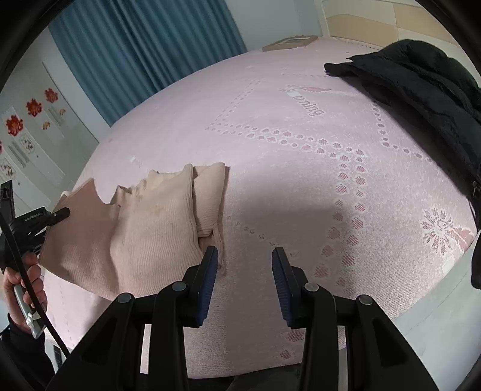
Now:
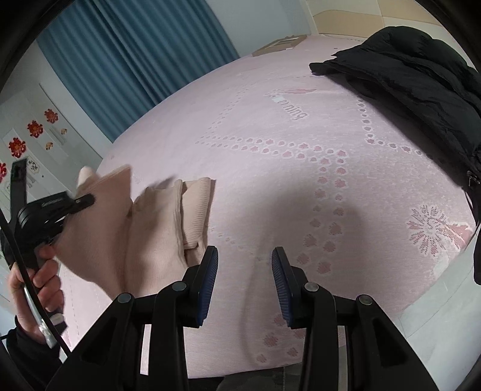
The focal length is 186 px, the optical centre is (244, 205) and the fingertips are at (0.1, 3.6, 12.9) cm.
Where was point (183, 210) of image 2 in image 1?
[195, 195]
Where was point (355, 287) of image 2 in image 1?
[375, 280]
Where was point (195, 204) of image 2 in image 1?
[209, 189]
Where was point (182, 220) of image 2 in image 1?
[195, 206]
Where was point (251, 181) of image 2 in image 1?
[269, 171]
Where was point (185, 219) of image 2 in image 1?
[198, 204]
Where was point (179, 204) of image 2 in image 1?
[191, 188]
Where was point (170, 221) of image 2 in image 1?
[180, 207]
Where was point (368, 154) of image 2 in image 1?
[384, 156]
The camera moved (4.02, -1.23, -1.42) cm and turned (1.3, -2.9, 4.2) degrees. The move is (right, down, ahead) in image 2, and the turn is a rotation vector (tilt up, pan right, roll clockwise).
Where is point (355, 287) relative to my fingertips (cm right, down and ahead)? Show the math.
Same point in image 1: (375, 280)
Lens distortion: too large to triangulate
Depth by eye ≈ 15.5 cm
Right of the camera ≈ 11.6 cm
Down from the camera ≈ 8.6 cm
From the fingertips = (right, down, depth) − fingertips = (11.6, 8.6, 15.5) − (0.1, 3.6, 12.9) = (11.5, 5.0, 2.6) cm
Is that point where the fingertips would close? no
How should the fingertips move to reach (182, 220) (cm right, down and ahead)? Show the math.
Same point in image 1: (195, 206)
Lens distortion: too large to triangulate
Depth by eye ≈ 31.2 cm
Right of the camera ≈ -10.8 cm
Down from the camera ≈ 2.7 cm
From the fingertips = (right, down, depth) − fingertips = (-10.8, 2.7, 31.2) − (0.1, 3.6, 12.9) = (-10.9, -0.9, 18.3) cm
Is that point where the fingertips would close? no
